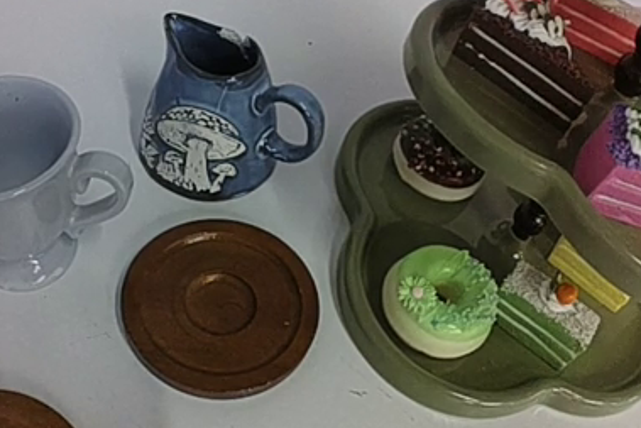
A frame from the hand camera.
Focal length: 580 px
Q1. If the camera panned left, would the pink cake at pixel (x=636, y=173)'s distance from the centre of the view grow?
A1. yes

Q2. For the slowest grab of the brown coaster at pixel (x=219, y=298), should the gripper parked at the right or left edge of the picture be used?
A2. right

